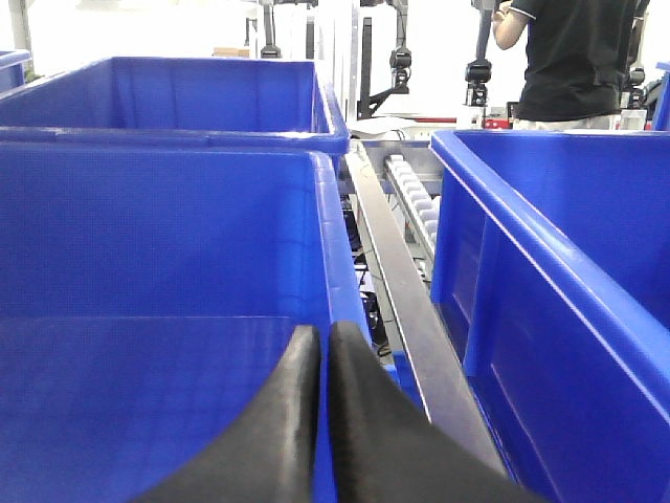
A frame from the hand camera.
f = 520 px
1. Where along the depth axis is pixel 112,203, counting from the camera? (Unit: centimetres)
41.4 centimetres
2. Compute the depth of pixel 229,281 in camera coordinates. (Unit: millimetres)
451 millimetres
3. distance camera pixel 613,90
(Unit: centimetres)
170.5 centimetres
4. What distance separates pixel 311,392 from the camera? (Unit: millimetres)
93 millimetres
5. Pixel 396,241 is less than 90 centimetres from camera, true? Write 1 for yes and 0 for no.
1
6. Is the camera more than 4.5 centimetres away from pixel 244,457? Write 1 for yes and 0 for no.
1
